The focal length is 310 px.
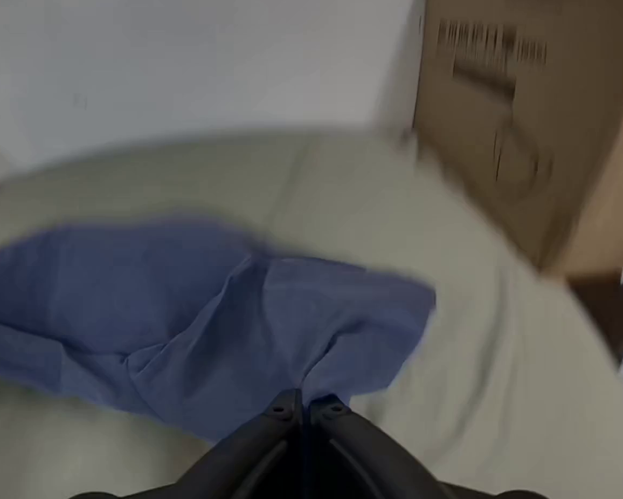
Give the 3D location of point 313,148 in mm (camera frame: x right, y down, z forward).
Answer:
(4, -197, 579)

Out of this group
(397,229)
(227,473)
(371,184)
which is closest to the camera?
(227,473)

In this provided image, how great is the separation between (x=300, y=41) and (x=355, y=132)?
27.3 centimetres

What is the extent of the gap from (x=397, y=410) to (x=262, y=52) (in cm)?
77.2

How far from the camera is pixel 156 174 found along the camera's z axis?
508 millimetres

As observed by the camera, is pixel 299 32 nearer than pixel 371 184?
No

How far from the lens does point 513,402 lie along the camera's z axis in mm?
205

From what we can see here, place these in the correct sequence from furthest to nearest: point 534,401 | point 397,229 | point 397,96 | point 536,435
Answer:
1. point 397,96
2. point 397,229
3. point 534,401
4. point 536,435

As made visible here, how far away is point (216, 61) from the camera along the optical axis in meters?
0.648

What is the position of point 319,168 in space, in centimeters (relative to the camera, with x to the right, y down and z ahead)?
(1.5, -13.9, 51.2)

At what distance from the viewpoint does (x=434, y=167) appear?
535mm

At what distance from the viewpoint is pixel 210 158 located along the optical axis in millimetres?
547

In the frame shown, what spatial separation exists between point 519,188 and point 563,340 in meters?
0.234

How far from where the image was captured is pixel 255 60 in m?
0.658

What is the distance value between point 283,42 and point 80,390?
0.774m

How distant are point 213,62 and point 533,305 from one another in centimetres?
80.8

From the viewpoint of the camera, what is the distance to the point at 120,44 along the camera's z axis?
56.8 cm

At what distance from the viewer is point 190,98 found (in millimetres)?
700

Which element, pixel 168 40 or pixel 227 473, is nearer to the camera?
pixel 227 473

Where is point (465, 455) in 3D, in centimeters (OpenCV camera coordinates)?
(11.7, 15.2, 17.6)

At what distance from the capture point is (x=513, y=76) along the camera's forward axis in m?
0.356

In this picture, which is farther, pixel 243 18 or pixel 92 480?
pixel 243 18

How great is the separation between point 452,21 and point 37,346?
0.832 m
